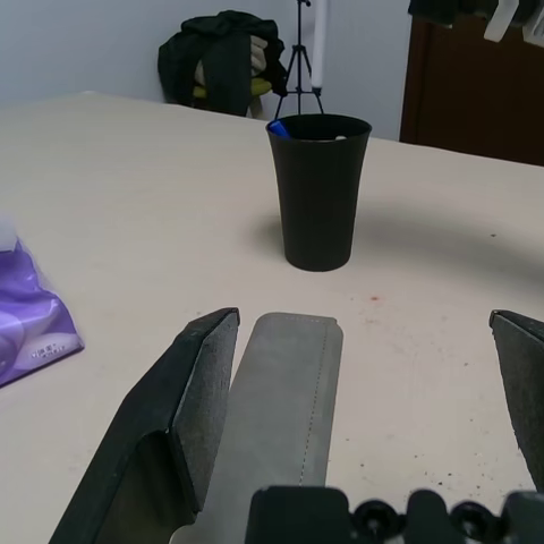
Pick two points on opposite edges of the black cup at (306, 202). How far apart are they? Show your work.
Actual span ≈ 13.1 cm
Opposite edges: (296, 267), (321, 115)
Apparent span = √((321 - 296)² + (267 - 115)²) = 154 px
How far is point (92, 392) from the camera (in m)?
0.27
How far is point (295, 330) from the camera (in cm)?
27.5
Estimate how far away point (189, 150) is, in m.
0.67
